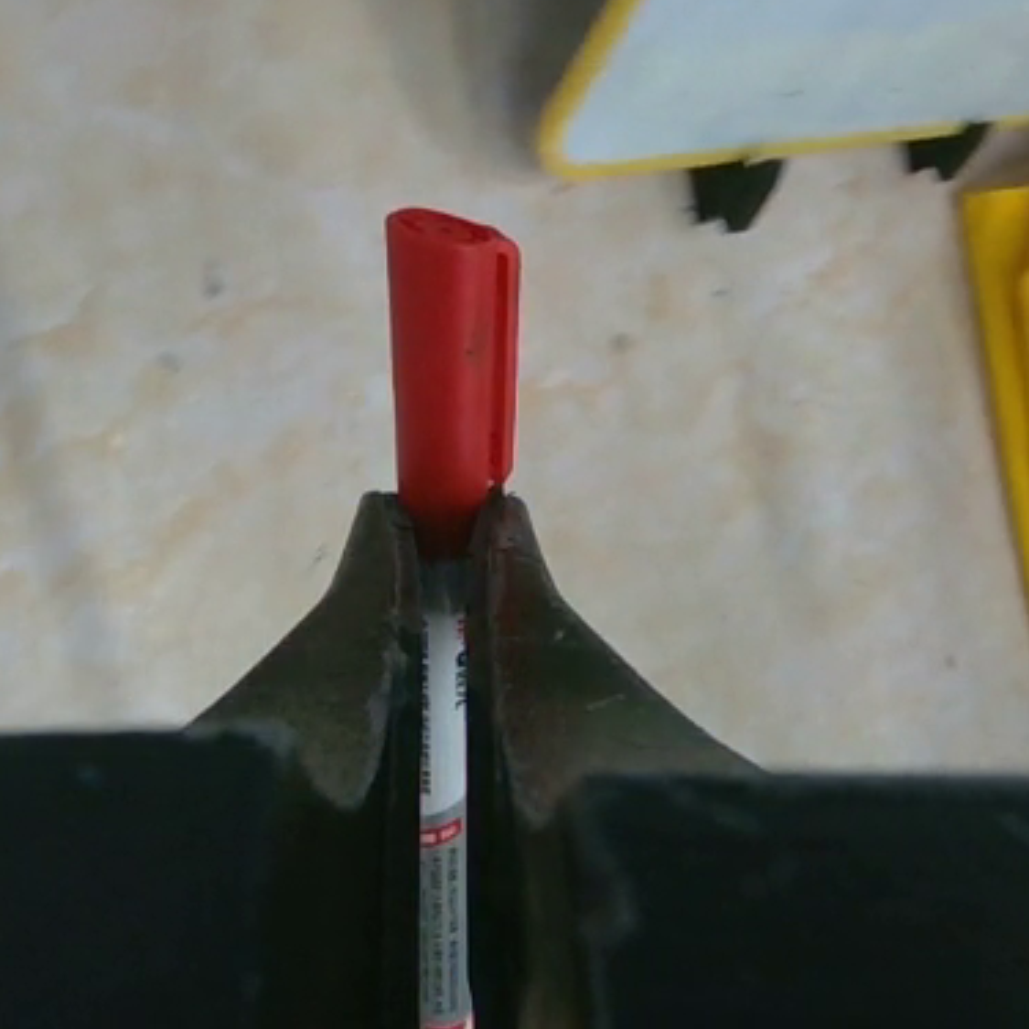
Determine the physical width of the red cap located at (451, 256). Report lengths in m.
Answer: roughly 0.013 meters
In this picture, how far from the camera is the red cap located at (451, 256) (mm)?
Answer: roughly 122 millimeters
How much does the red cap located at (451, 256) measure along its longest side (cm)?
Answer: roughly 3.8 centimeters
